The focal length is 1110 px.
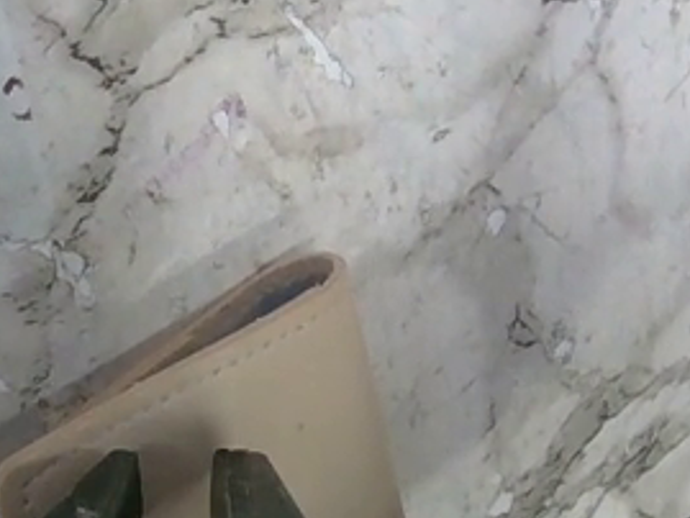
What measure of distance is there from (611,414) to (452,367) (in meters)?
0.073

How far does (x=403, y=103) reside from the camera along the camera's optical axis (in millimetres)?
199

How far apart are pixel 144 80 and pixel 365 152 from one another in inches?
1.96

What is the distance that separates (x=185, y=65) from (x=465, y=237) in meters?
0.079

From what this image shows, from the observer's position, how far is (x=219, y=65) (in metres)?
0.165

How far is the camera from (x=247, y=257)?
177 mm

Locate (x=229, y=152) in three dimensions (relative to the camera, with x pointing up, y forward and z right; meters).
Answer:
(0.016, 0.170, -0.018)

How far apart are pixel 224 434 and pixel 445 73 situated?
0.083 metres

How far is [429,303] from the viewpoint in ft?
0.707

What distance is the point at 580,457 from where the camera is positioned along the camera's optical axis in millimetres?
275

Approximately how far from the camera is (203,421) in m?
0.156

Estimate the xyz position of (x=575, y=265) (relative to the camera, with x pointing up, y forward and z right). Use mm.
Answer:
(-2, 254, 50)

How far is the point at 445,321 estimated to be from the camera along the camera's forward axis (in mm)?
221

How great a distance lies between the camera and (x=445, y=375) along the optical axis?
0.736 ft

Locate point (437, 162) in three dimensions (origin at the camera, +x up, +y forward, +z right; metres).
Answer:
(0.017, 0.209, 0.016)

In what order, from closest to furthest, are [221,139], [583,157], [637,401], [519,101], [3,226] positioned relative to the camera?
[3,226]
[221,139]
[519,101]
[583,157]
[637,401]

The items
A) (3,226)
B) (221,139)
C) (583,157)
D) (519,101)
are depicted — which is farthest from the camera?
(583,157)

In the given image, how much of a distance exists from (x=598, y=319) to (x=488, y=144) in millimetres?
67

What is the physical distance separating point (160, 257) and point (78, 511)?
0.185 feet

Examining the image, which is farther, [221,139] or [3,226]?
[221,139]

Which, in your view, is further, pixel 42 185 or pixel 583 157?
pixel 583 157

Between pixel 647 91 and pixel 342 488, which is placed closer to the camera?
pixel 342 488

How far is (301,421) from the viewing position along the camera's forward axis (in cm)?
16.7
